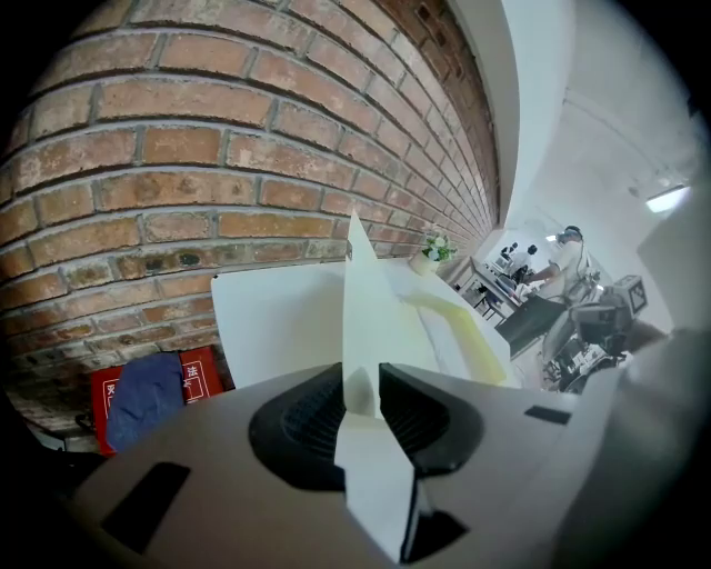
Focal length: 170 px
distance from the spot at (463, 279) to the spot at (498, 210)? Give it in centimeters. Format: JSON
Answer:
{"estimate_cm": 135.8}
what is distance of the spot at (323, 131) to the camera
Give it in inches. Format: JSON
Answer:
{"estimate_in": 8.5}
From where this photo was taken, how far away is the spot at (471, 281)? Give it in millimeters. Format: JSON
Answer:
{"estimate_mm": 1537}
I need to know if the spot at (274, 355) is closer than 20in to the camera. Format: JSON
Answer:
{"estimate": true}
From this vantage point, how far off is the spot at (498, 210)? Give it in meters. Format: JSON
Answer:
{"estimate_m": 1.601}
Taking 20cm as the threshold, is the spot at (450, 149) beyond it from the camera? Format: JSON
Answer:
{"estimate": true}
